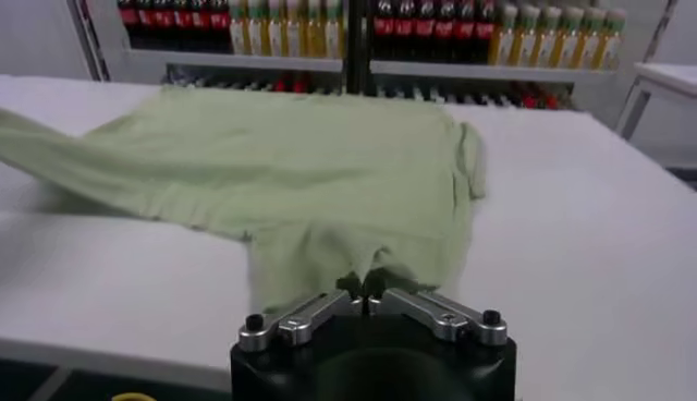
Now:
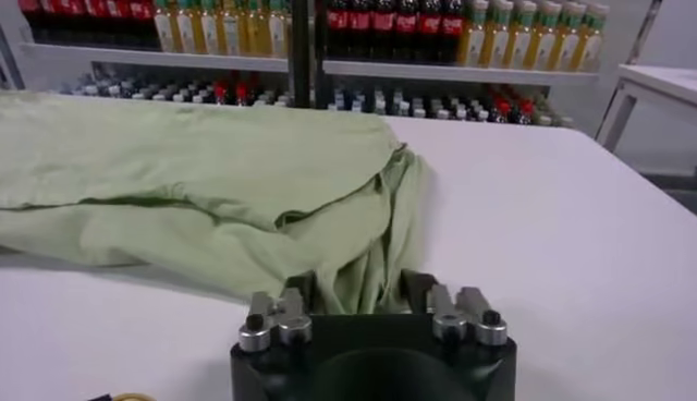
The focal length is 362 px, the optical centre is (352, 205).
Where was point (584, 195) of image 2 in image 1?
[581, 154]
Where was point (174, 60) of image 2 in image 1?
[242, 61]
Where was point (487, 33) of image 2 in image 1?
[516, 36]
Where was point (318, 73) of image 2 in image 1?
[366, 72]
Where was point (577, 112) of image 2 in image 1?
[598, 107]
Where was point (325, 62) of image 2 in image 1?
[371, 62]
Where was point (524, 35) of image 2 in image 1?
[549, 38]
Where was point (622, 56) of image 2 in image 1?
[638, 55]
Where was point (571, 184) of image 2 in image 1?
[573, 148]
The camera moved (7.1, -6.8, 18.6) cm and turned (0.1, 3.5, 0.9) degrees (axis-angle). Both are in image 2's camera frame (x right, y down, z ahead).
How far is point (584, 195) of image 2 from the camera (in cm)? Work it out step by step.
In image 1: (581, 154)
Lens distortion: small
Without the rotation = (581, 154) rotated by (-0.1, -3.5, -0.9) degrees = (550, 153)
Disparity in y = 153 - 195 = -42 px
Pixels from centre = 153 - 205 = -52 px
Depth = (focal length × move down - pixels from centre × move ahead) / disparity = (362 × (-6.8) - (-52) × 18.6) / (-42) = (-2461.6 - (-967.2)) / (-42) = -1494.4 / (-42) = 35.6 cm
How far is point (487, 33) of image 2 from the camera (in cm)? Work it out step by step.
In image 1: (516, 36)
Lens distortion: small
Without the rotation = (516, 36) rotated by (-0.1, -3.5, -0.9) degrees = (487, 39)
Disparity in y = 39 - 33 = 6 px, too small to triangulate
Depth ≈ 110.0 cm
